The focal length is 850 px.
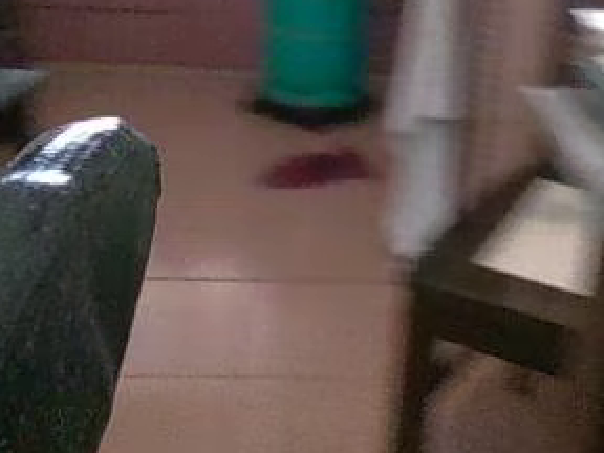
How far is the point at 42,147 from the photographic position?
0.09 meters

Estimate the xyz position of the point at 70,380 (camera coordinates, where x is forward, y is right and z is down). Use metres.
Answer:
(0.074, -0.019, 0.013)

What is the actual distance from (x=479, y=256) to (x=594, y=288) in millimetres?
429

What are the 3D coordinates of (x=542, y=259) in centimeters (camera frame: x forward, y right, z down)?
(88.6, 25.4, 3.3)

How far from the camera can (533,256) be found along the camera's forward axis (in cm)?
89.0

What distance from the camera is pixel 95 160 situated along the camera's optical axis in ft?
0.28

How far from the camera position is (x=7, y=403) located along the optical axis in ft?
0.21

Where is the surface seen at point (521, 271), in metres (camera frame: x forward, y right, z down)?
(0.869, 0.226, 0.045)

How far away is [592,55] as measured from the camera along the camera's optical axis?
426 mm

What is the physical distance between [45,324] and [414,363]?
859 mm

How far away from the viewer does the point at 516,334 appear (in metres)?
0.83

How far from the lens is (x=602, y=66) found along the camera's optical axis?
416mm

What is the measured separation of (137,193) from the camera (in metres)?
0.09

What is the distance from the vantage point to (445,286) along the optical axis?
0.86 metres
